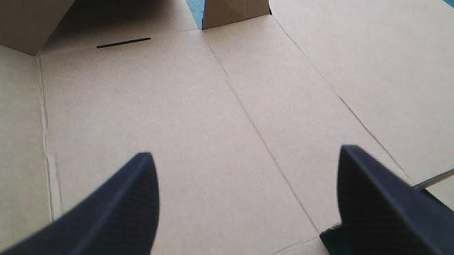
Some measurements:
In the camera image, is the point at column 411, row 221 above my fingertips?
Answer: No
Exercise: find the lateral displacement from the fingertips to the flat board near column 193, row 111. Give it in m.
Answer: Left by 0.049 m
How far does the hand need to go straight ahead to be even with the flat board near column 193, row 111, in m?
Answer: Approximately 0.236 m
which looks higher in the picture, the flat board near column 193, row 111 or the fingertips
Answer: The flat board near column 193, row 111
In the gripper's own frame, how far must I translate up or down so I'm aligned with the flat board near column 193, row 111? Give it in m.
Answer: Down by 0.092 m
